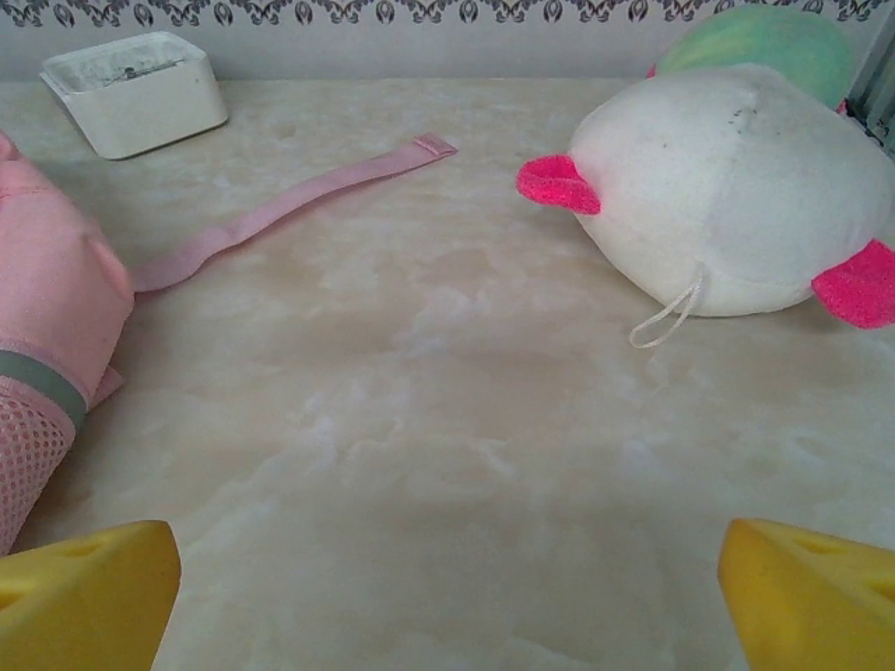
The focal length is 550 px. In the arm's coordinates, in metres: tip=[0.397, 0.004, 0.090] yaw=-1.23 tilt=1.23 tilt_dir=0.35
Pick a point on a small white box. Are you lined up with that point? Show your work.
Small white box: pixel (136, 91)
Where the gripper would land, going straight down: below the image
Gap right in the image ≈ -0.188 m
Gap up in the image ≈ 0.298 m
Image right, in the arm's axes = (cos(yaw), sin(yaw)) = (cos(-1.23), sin(-1.23)) = (0.334, -0.942)
Image up, in the arm's axes = (-sin(yaw), cos(yaw)) = (0.942, 0.334)
Move = gap right × image right + gap up × image up = -0.188 × (0.334, -0.942) + 0.298 × (0.942, 0.334) = (0.218, 0.277) m
Target = tip + move = (0.397, 0.004) + (0.218, 0.277) = (0.615, 0.281) m
Length of the move = √(0.218² + 0.277²) = 0.352 m
Lined up (within 0.02 m)? 0.352 ≥ 0.02, so no
